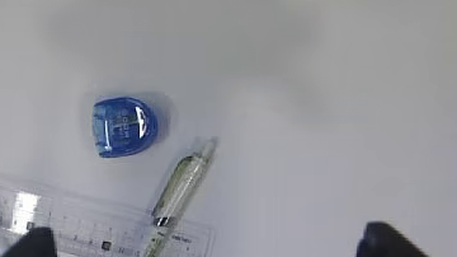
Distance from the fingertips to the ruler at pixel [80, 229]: 11.5 inches.
